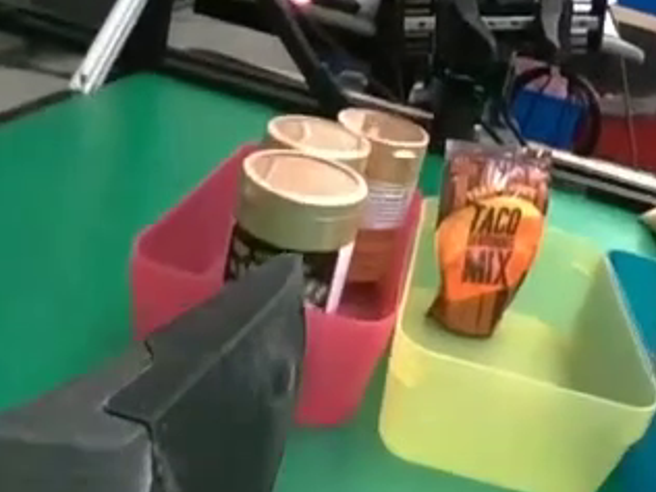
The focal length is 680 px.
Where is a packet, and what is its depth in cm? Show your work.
Pixel: (495, 175)
Edges: (476, 337), (500, 145)
Size in the image = √((500 - 476)² + (337 - 145)²) = 193 px
True size ≈ 11.6 cm
Distance = focal length × true size / size in the image = 680 × 11.6 / 193 = 40.9 cm
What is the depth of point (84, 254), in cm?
38.9
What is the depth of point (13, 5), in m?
0.746
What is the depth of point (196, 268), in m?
0.360
